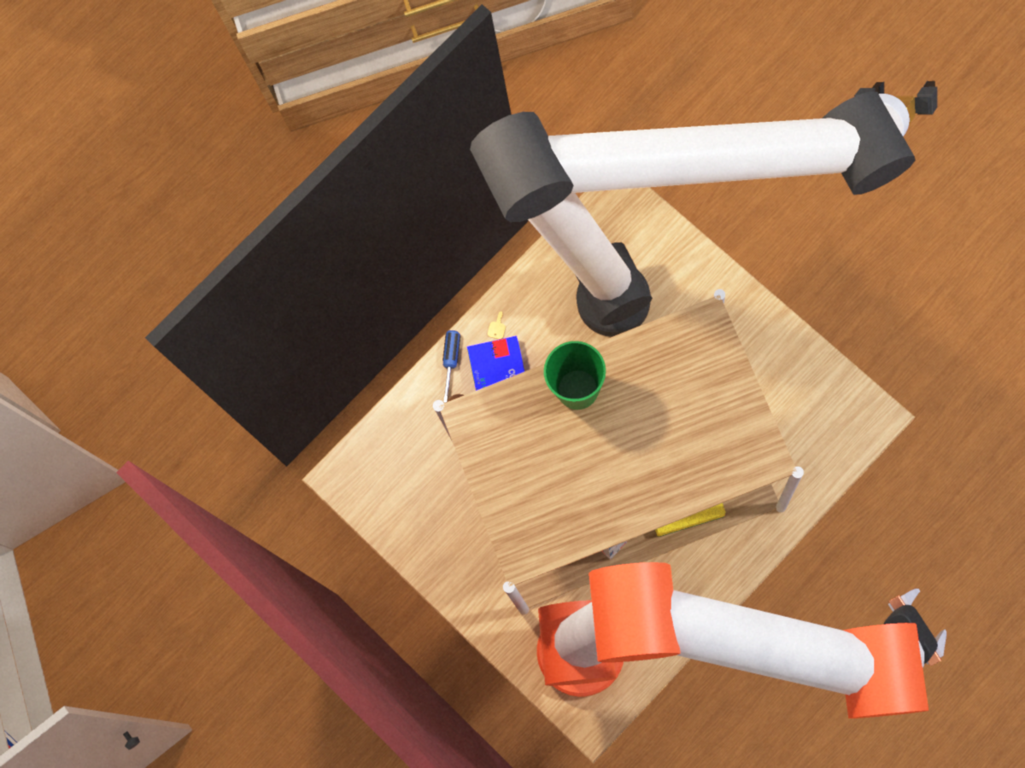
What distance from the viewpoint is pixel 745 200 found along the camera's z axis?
11.711ft

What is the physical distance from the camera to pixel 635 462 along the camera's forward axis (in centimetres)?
230.2

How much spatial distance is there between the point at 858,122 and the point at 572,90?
164.6 centimetres

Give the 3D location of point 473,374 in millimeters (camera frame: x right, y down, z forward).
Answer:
(-59, -15, 2621)

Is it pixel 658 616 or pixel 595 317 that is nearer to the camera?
pixel 658 616

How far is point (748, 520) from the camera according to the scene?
256.2 cm

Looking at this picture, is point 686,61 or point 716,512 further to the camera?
point 686,61

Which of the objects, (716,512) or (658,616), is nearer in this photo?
(658,616)

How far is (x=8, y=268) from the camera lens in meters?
3.66

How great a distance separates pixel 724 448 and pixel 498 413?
1.011 feet

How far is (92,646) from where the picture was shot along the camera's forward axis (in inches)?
136.08

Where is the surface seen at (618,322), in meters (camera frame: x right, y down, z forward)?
(0.162, -0.094, 2.615)

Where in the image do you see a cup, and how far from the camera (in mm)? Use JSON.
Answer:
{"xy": [575, 374], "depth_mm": 2332}

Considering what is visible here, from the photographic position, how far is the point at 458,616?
2565 millimetres

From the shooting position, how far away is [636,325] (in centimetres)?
262.4

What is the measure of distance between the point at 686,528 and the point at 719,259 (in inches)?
16.73

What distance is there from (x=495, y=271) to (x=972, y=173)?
3.295ft

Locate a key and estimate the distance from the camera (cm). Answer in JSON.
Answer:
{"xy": [496, 328], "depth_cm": 266.0}

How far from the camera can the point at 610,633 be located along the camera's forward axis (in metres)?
2.00
